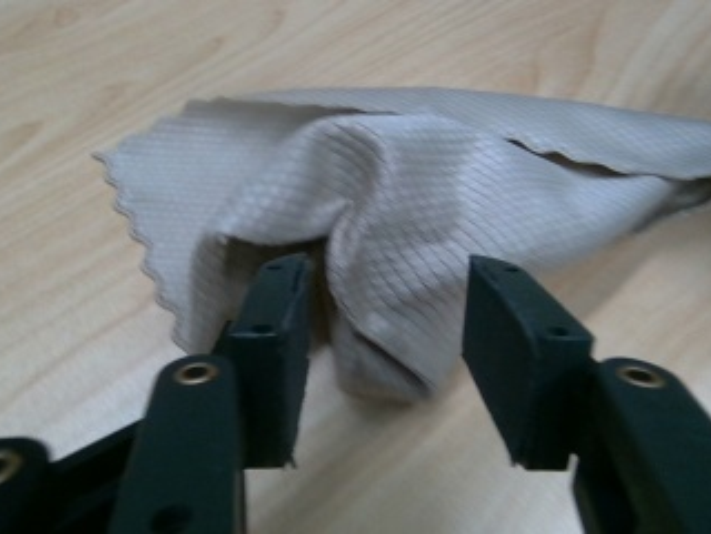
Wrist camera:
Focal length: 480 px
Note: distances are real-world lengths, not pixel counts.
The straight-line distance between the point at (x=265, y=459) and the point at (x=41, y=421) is 8.9 cm.
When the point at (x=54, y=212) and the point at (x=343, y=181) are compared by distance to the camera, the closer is the point at (x=343, y=181).
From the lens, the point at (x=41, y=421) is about 12.7 cm away.
